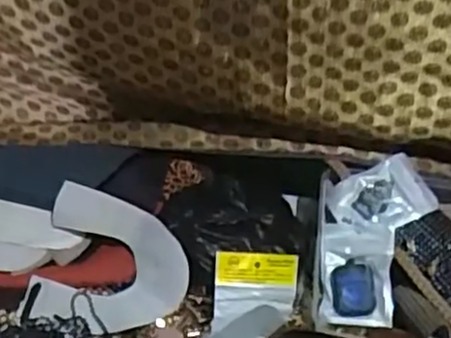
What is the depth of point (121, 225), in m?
0.674
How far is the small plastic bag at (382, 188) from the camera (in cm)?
68.6
